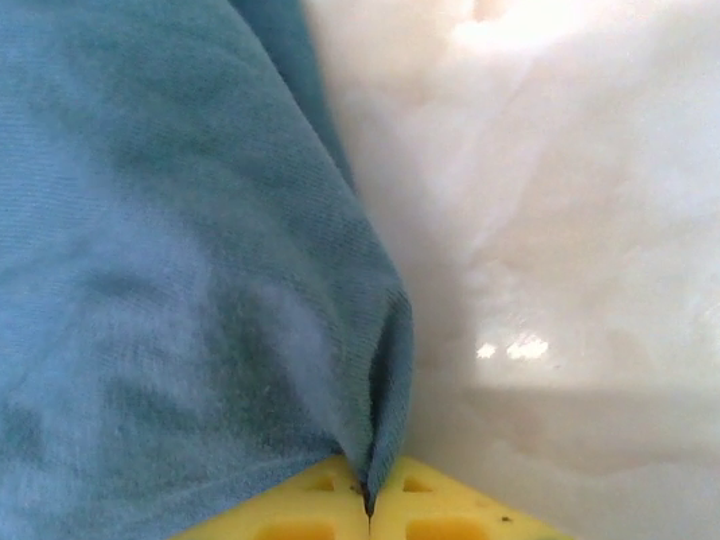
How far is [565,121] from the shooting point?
9.0 cm

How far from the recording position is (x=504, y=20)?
0.309 feet

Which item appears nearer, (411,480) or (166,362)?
(411,480)

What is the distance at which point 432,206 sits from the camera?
100mm

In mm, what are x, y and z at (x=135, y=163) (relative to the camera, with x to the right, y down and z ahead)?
(-47, -22, 113)

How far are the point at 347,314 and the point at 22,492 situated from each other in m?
0.089

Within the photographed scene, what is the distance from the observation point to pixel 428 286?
0.100 meters

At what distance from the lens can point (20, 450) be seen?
121 mm

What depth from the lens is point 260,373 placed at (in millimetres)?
104

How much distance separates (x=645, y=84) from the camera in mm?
85

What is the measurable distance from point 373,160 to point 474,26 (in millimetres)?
30

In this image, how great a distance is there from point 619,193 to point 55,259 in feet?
0.390

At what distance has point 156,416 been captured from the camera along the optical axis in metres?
0.109

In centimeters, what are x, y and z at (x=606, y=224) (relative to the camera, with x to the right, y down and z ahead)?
(4.1, -0.8, 8.7)

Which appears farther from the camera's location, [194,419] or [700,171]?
[194,419]

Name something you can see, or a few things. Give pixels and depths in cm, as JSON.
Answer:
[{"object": "cloth", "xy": [115, 229], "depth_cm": 11.5}]
